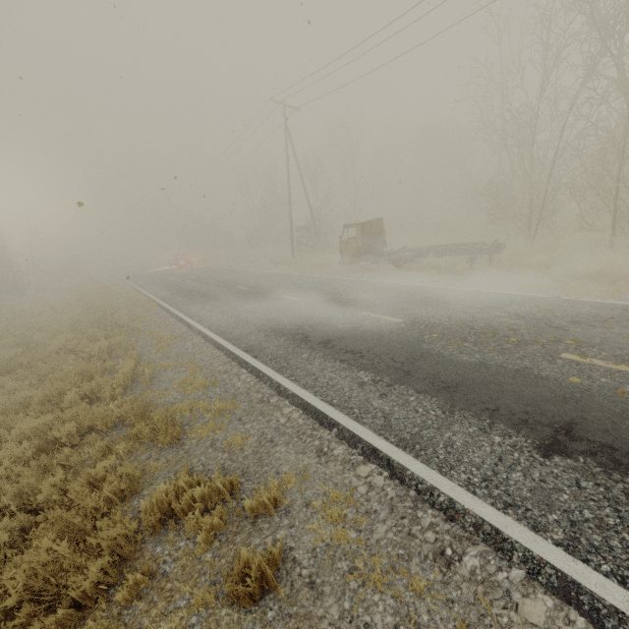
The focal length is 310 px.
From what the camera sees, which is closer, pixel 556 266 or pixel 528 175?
pixel 556 266

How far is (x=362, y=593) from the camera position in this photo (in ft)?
9.31

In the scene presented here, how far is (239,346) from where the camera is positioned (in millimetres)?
8898

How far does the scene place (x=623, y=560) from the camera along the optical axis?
2.62 meters

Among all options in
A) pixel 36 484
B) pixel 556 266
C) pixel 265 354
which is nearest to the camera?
pixel 36 484

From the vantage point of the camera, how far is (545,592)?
262cm

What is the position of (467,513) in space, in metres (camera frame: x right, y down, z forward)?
(1.59, 2.07, 3.28)

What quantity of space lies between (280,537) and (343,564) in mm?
768

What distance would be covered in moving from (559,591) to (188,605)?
3295mm

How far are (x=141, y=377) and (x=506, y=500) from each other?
305 inches

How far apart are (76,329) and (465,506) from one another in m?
16.5

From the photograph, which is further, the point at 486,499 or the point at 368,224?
the point at 368,224

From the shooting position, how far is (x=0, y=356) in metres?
11.7

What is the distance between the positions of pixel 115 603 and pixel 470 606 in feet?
11.1

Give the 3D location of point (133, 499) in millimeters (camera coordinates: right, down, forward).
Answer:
(-2538, 2593, 4402)

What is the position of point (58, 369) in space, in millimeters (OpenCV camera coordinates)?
(-7632, 1626, 9375)

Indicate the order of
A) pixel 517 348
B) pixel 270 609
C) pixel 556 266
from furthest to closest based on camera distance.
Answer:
pixel 556 266, pixel 517 348, pixel 270 609

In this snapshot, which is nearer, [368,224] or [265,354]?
[265,354]

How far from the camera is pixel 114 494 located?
4.38m

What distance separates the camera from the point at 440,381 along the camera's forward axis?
17.7 ft

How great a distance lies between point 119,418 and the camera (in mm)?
6598

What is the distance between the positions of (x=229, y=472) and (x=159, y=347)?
23.0 feet
